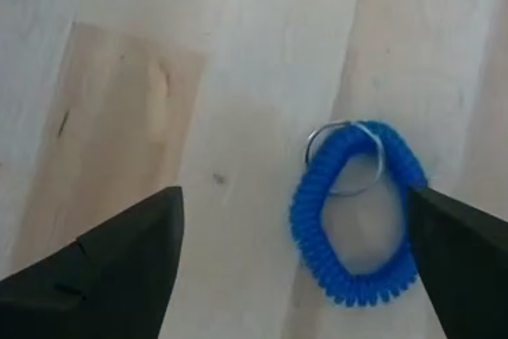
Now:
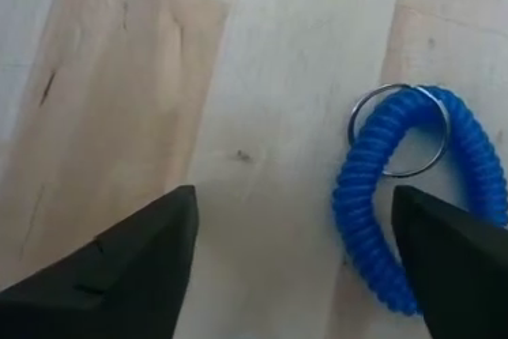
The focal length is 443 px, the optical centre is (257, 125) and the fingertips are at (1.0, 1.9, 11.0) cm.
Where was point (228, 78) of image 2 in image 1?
[205, 115]
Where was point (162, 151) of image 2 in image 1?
[152, 175]
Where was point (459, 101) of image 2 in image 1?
[394, 133]
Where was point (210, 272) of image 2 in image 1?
[192, 275]
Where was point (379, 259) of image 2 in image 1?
[327, 261]
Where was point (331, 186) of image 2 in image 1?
[289, 203]
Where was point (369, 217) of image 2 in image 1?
[319, 228]
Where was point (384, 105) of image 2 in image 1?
[331, 138]
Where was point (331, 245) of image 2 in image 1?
[289, 251]
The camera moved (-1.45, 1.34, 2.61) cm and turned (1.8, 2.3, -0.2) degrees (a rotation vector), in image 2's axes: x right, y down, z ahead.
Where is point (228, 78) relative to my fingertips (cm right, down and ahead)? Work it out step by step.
Same point in image 1: (205, 115)
Lens distortion: small
With the camera's turn undone = (205, 115) rotated by (-1.8, -2.3, 0.2) degrees = (187, 129)
Shift in y = 129 - 78 = 51 px
Pixels from centre = 129 - 125 = 4 px
Depth = (focal length · move down - pixels from centre · move ahead) / shift = (443 · 1.34 - 4 · 2.61) / 51 = (593.62 - 10.44) / 51 = 583.18 / 51 = 11.4 cm
Right of the camera = (x - centre x) · depth / focal length = (228 - 257) · 11.4 / 443 = -0.7 cm
Down from the camera = (y - centre y) · depth / focal length = (78 - 125) · 11.4 / 443 = -1.2 cm
Offset = (right, down, depth) - fingertips = (-0.7, -1.2, 11.4) - (1.0, 1.9, 11.0) = (-1.7, -3.1, 0.4) cm
Between the fingers? no
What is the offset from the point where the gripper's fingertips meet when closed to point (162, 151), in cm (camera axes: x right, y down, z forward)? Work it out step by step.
Same point in image 1: (152, 175)
Lens distortion: small
With the camera's turn undone = (152, 175) rotated by (-1.8, -2.3, 0.2) degrees = (132, 189)
Shift in y = 189 - 151 = 38 px
Pixels from centre = 189 - 125 = 64 px
Depth = (focal length · move down - pixels from centre · move ahead) / shift = (443 · 1.34 - 64 · 2.61) / 38 = (593.62 - 167.04) / 38 = 426.58 / 38 = 11.2 cm
Right of the camera = (x - centre x) · depth / focal length = (162 - 257) · 11.2 / 443 = -2.4 cm
Down from the camera = (y - centre y) · depth / focal length = (151 - 125) · 11.2 / 443 = 0.7 cm
Offset = (right, down, depth) - fingertips = (-2.4, 0.7, 11.2) - (1.0, 1.9, 11.0) = (-3.4, -1.2, 0.2) cm
Between the fingers? maybe
